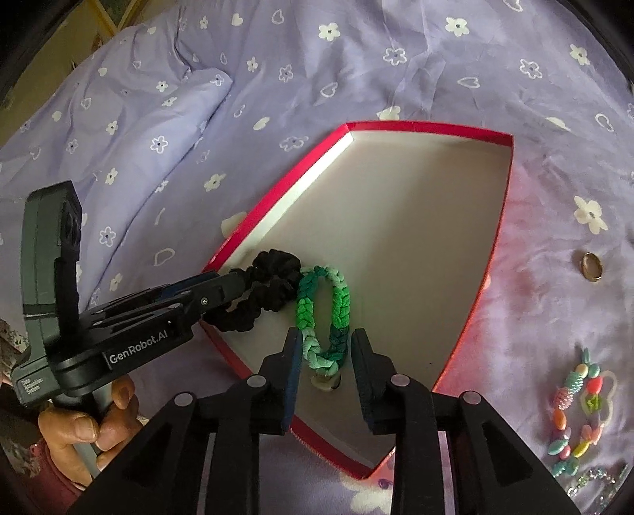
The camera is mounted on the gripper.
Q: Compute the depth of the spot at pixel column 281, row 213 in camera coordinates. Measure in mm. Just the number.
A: 256
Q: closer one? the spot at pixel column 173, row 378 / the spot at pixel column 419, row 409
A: spot at pixel column 419, row 409
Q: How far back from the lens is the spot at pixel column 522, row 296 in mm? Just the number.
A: 116
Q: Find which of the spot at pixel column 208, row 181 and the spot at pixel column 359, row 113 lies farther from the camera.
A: spot at pixel column 208, row 181
